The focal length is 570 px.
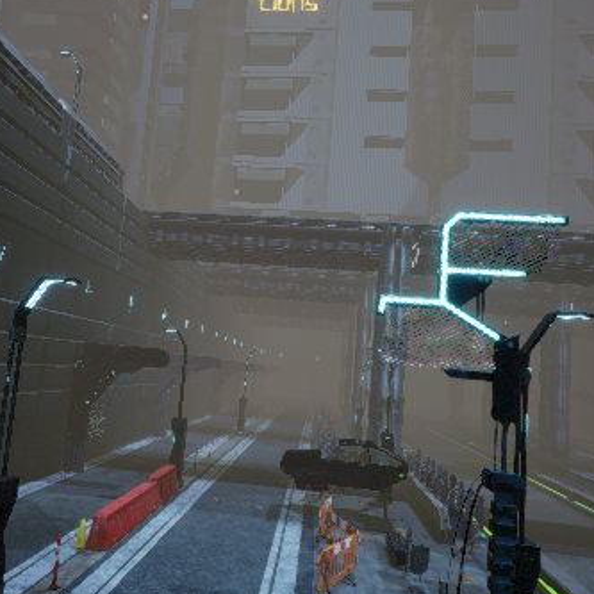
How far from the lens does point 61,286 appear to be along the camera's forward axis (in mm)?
20349

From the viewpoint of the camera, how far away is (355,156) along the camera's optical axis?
71.3m

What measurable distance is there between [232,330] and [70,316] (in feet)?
134

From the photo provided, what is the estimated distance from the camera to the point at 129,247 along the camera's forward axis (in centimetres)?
2677

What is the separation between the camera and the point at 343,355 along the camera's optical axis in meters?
72.9

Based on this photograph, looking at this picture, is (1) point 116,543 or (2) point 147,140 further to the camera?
(2) point 147,140

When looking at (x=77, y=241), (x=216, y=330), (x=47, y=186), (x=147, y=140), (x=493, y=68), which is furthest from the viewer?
(x=493, y=68)

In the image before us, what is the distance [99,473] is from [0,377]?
667 centimetres

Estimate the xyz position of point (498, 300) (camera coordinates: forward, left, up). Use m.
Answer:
(43.31, -14.47, -0.25)

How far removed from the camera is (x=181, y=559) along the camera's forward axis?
12941 mm

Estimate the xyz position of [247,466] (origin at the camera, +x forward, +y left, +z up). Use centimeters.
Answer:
(2608, 240, -778)

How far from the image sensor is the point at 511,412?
674cm

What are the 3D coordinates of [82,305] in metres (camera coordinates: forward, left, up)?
(22.36, 8.72, -0.35)

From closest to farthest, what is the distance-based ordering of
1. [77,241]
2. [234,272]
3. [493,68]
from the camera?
1. [77,241]
2. [234,272]
3. [493,68]

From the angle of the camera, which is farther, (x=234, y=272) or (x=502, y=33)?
(x=502, y=33)

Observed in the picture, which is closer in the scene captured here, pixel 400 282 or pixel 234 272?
pixel 400 282

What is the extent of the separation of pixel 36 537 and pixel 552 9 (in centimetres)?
8090

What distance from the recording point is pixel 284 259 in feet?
97.3

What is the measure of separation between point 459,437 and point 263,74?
4952 cm

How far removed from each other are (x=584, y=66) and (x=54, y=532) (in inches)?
3060

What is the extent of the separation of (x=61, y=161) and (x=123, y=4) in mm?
53280

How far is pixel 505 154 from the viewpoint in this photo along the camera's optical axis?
7055cm

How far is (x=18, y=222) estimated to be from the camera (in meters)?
16.8
